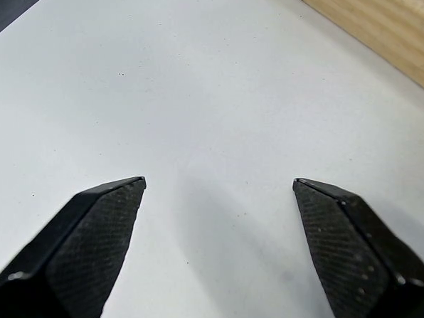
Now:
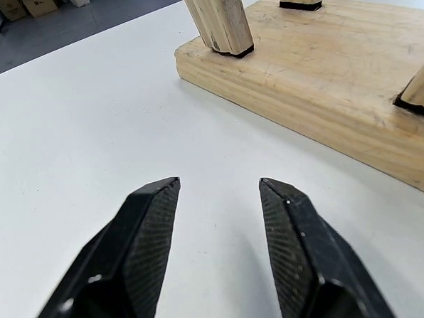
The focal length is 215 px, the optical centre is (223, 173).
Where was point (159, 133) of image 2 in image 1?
[147, 96]
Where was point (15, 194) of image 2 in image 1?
[10, 206]
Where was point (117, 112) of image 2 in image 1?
[89, 85]
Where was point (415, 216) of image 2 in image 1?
out of view
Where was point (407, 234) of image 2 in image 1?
out of view
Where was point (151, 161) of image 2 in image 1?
[148, 131]
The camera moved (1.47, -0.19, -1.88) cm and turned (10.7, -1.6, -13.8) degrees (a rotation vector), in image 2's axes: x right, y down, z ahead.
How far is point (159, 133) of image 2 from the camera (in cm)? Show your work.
Same point in image 1: (147, 96)
Lens distortion: small
Corrected for the turn = (147, 96) rotated by (-10.7, 1.6, 13.8) degrees = (172, 125)
Disparity in x = 172 - 159 = 13 px
Pixels from centre = 172 - 223 = -51 px
Depth = (focal length * move right - pixels from centre * move ahead) / disparity = (215 * 1.47 - (-51) * (-1.88)) / 13 = (316.05 - 95.88) / 13 = 220.17 / 13 = 16.9 cm
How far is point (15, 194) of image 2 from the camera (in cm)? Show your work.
Same point in image 1: (10, 206)
Lens distortion: small
Corrected for the turn = (10, 206) rotated by (-10.7, 1.6, 13.8) degrees = (10, 195)
Disparity in x = 10 - 15 = -5 px, too small to triangulate
Depth by eye: about 15.9 cm
